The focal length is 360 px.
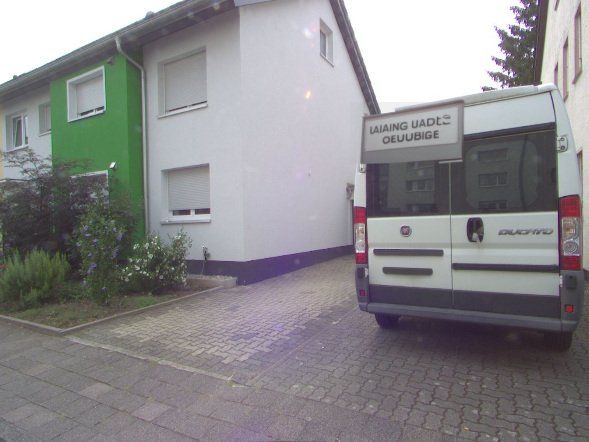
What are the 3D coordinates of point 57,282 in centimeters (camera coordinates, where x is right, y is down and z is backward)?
(-438, 110, -655)

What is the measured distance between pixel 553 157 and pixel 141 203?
28.8 feet

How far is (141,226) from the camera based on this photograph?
368 inches

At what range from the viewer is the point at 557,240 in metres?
3.13

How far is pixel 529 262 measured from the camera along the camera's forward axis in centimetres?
325

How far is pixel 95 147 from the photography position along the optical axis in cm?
984

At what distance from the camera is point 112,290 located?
6.44 metres

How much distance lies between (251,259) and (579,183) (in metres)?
6.22

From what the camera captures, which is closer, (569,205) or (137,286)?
(569,205)

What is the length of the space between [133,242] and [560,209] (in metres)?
7.39

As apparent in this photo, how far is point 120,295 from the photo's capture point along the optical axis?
7.15m

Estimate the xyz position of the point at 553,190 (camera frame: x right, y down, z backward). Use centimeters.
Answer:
(219, -25, -313)

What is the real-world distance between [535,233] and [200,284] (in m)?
6.23

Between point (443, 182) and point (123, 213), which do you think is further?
point (123, 213)

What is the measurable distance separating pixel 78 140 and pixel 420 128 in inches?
390

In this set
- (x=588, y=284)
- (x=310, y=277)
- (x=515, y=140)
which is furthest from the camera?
(x=310, y=277)

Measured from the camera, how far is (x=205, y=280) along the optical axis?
792 cm

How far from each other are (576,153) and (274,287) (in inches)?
225

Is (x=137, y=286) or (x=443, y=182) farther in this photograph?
(x=137, y=286)

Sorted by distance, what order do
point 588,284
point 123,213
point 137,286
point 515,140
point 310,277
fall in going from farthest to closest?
point 310,277
point 123,213
point 137,286
point 515,140
point 588,284

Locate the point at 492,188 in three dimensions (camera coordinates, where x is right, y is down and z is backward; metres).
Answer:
(1.79, -0.28, -3.33)

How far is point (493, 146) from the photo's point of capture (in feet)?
11.0

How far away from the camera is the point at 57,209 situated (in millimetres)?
7608
